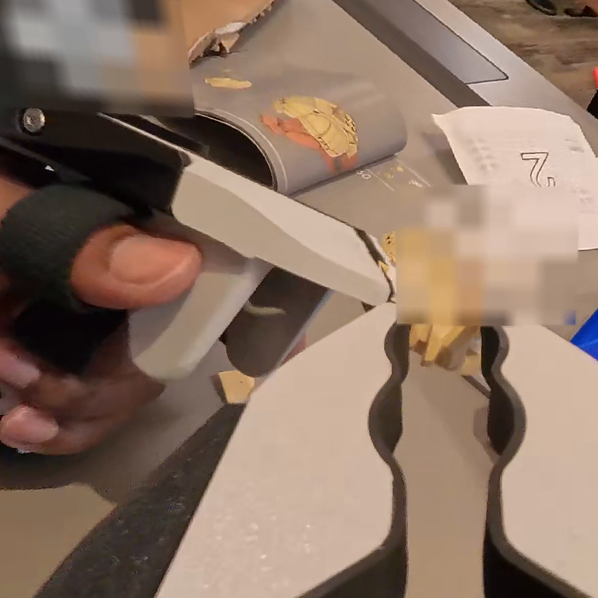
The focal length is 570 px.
Looking through the camera, the instruction booklet at (x=327, y=130) is about 0.375 m away.
From the viewpoint of this photo, the point at (x=78, y=484) is 0.235 m away.
Measured in 3D, the distance from the instruction booklet at (x=327, y=130) to the point at (x=2, y=398) is 0.241 m.
